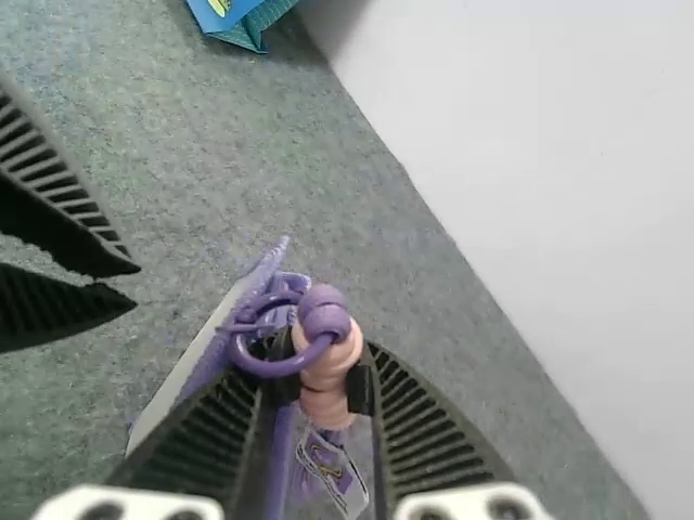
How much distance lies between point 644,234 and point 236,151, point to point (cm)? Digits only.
36.2
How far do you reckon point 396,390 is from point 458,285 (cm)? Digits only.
41.2
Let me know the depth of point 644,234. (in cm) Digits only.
40.8
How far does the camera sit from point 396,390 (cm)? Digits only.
10.3
